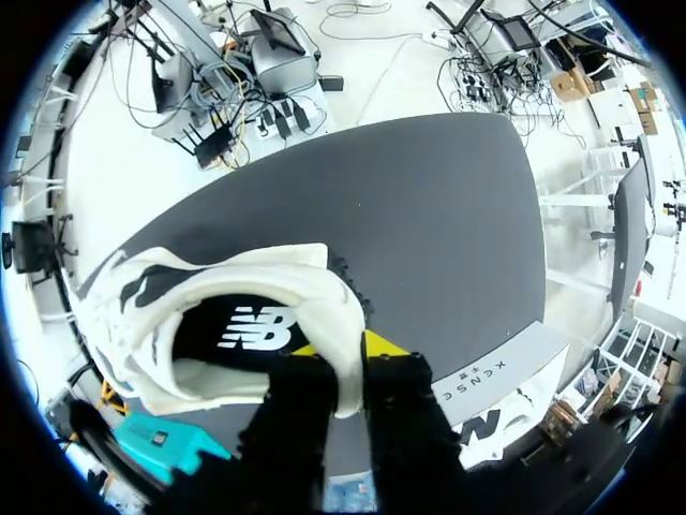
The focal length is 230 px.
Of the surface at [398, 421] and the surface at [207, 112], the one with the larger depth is the surface at [207, 112].
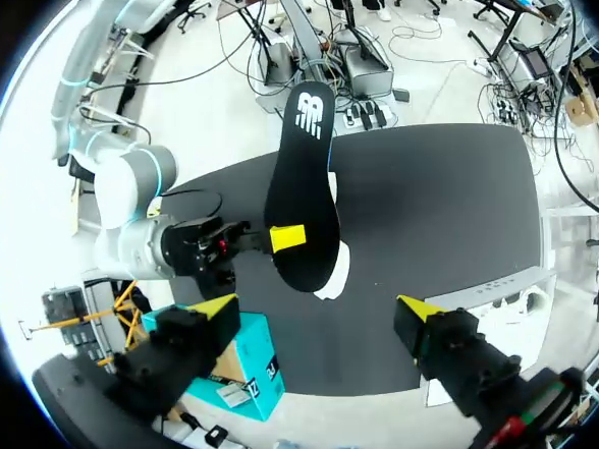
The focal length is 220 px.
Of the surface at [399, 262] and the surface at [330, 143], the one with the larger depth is the surface at [399, 262].
